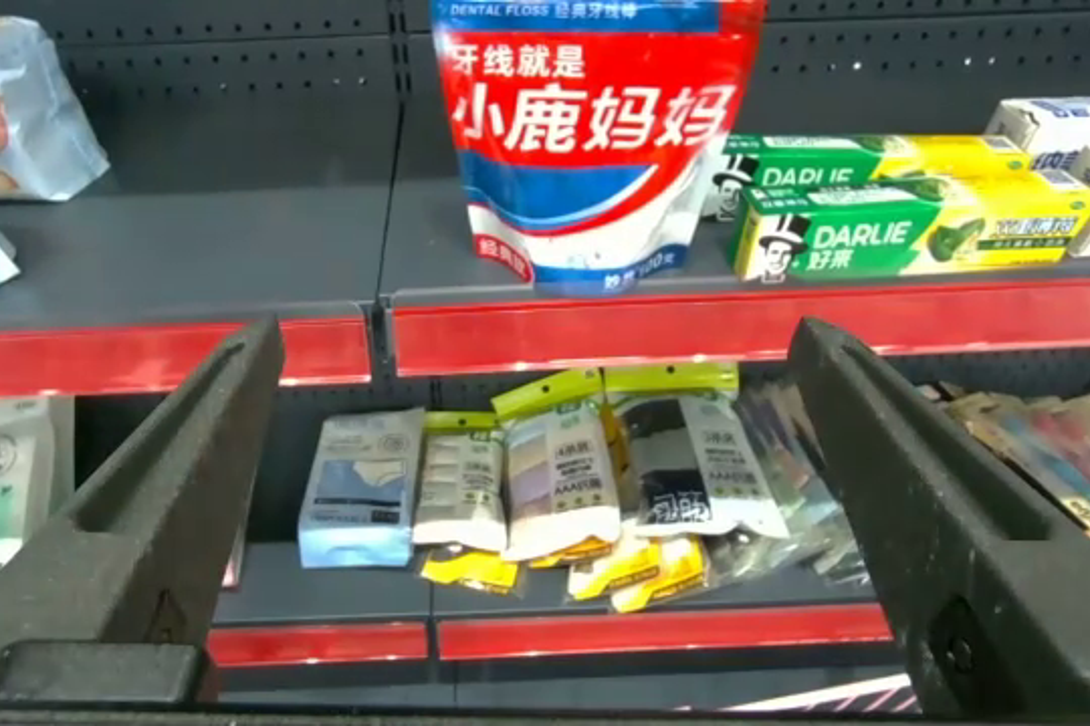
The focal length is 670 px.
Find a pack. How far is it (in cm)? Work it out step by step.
Position in the image: (594, 87)
Edges: (455, 147), (721, 147)
Span in the image = 721 - 455 = 266 px
Actual span ≈ 13.2 cm
Depth = focal length * actual span / span in the image = 670 * 13.2 / 266 = 33.2 cm
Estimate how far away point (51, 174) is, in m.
0.461
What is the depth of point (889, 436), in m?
0.095
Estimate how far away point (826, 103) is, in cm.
59.8
